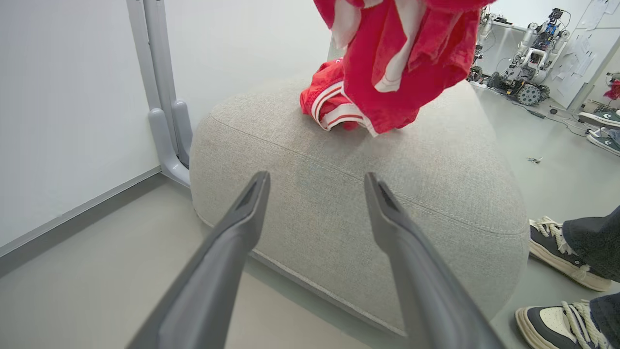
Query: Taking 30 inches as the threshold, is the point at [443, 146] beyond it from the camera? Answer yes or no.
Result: No
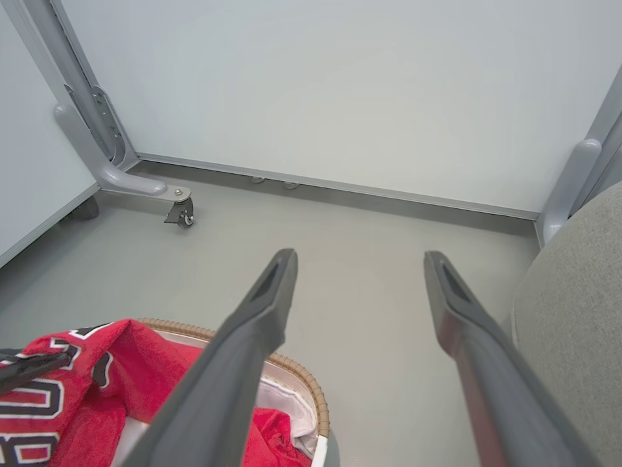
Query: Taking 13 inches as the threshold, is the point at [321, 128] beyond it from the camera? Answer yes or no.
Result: Yes
